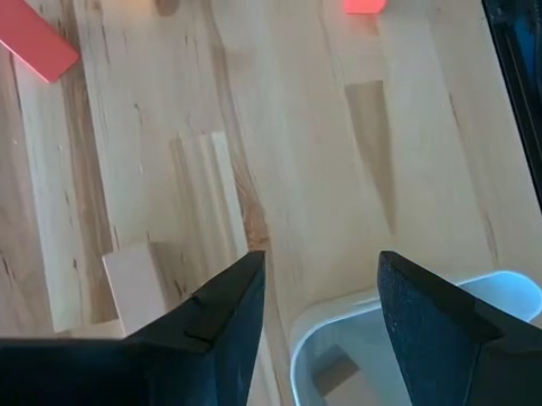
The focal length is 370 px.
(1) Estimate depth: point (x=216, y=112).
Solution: 0.269 metres.
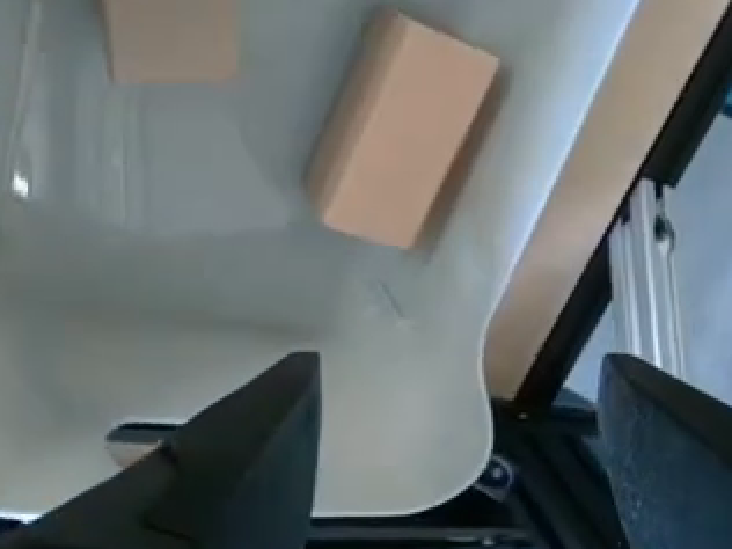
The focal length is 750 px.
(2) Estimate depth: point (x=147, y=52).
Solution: 0.182 metres.
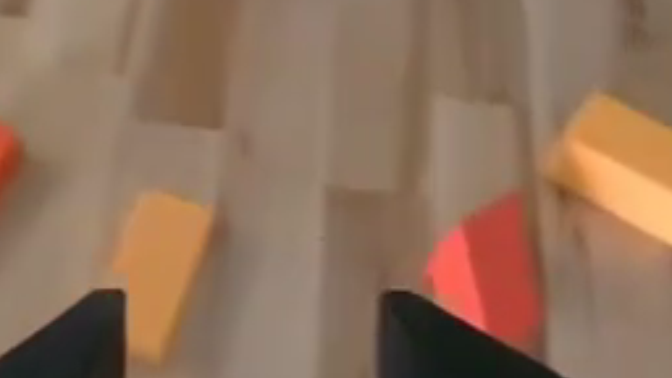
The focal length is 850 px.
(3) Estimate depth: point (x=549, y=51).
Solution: 0.404 metres.
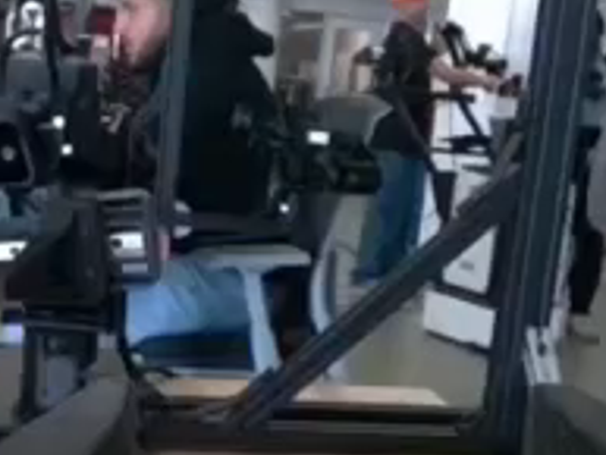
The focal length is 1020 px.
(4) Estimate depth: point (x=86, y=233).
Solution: 0.615 metres.
